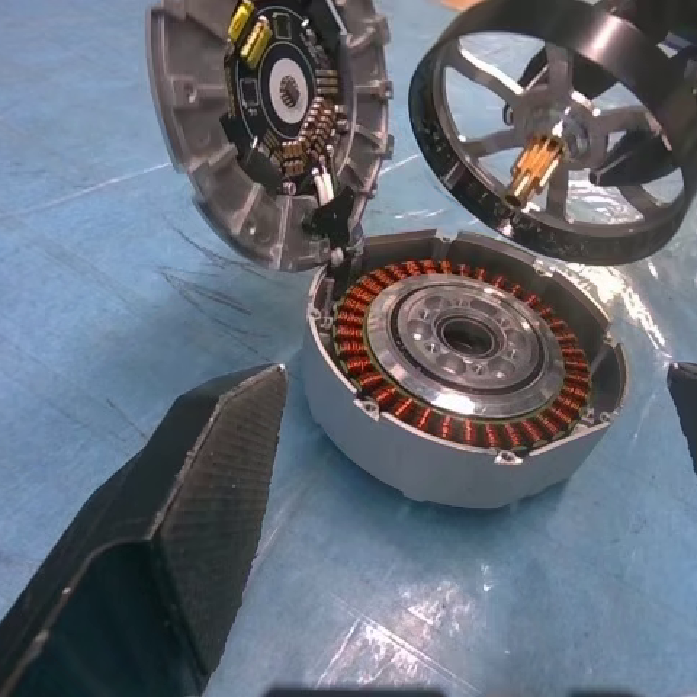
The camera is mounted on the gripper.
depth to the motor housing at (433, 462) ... 12.8 cm.
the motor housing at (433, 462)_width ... 8.5 cm.
